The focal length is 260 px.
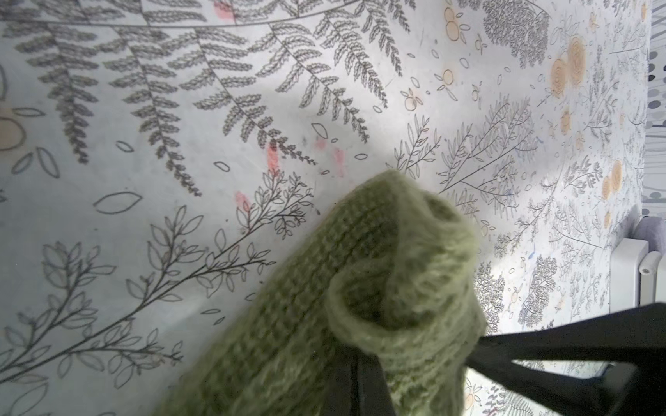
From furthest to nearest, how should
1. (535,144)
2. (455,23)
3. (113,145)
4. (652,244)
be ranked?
(652,244)
(535,144)
(455,23)
(113,145)

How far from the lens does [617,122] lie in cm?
29.6

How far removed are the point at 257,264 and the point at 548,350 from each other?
12.0 cm

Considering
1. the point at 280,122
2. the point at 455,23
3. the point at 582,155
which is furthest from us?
the point at 582,155

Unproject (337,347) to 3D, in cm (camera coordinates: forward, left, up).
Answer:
(9.7, -0.2, -4.8)

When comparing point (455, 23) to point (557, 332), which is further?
point (455, 23)

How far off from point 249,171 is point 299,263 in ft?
0.122

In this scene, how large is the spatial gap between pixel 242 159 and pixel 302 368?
7.2 cm

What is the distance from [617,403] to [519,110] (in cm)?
16.6

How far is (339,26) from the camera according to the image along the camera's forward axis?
0.360 ft

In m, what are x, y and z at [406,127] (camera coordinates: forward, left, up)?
(0.132, -0.038, 0.039)

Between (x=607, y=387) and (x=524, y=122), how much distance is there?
0.159 metres

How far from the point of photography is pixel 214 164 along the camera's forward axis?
0.304 feet

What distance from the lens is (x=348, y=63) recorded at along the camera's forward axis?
0.113 metres

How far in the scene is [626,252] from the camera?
0.318 metres

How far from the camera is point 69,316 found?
79mm

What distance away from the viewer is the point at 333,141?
0.113 metres

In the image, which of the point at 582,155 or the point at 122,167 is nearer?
the point at 122,167

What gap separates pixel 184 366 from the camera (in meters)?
0.094

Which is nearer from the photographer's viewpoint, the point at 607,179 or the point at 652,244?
the point at 607,179

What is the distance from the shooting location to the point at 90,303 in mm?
81

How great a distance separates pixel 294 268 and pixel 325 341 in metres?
0.028

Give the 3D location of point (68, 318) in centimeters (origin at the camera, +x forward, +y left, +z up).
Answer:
(7.9, 7.3, -2.9)
